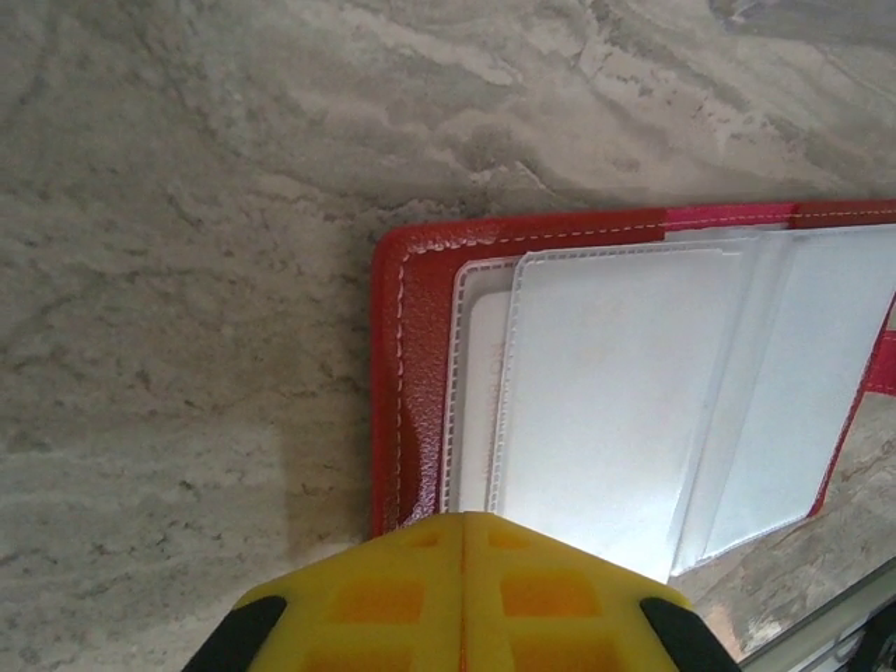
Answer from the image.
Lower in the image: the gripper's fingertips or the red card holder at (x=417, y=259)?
The gripper's fingertips are lower in the image.
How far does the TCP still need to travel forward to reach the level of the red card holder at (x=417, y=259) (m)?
Looking down the gripper's axis, the fingertips are behind the red card holder at (x=417, y=259) by 0.006 metres.
